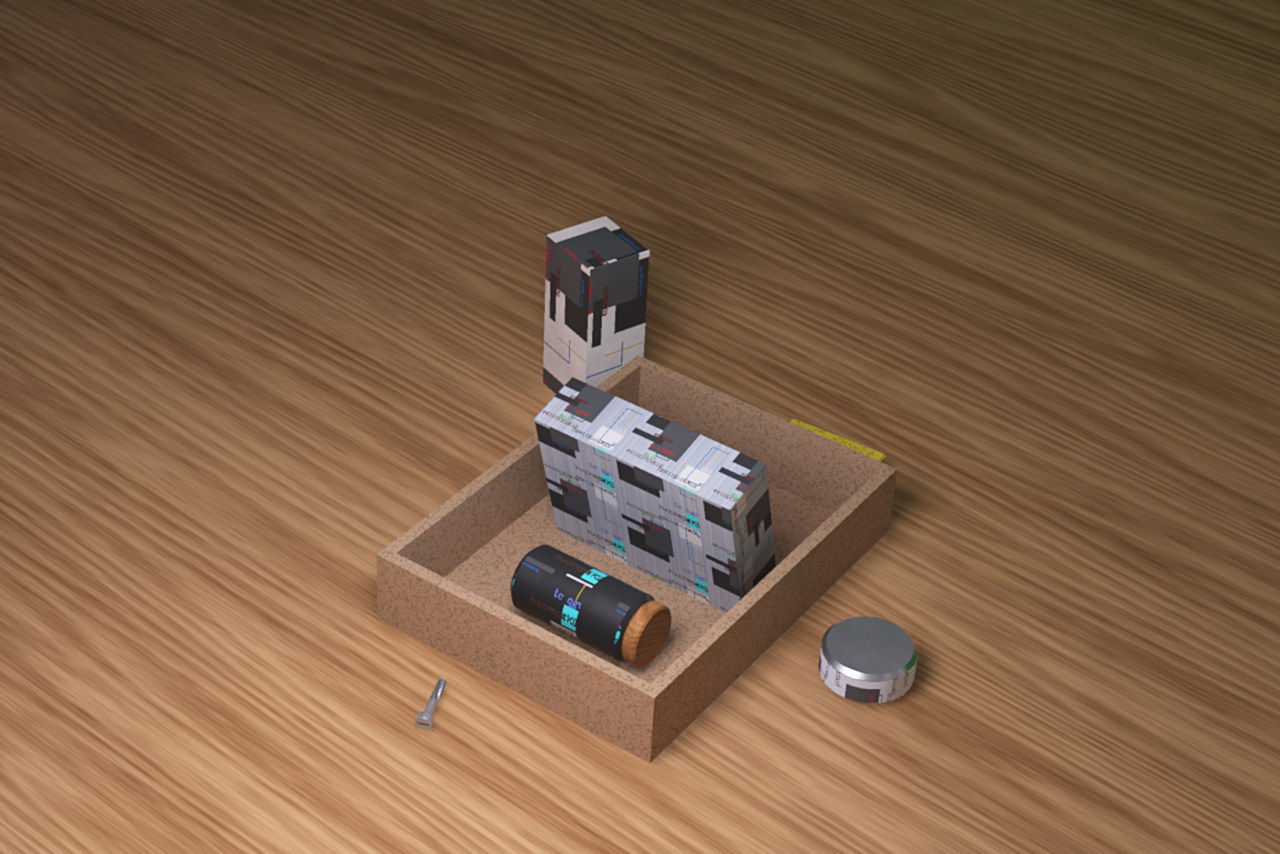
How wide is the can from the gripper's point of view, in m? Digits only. 0.08
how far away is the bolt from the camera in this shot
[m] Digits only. 1.97
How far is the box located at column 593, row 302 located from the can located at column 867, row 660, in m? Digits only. 0.48
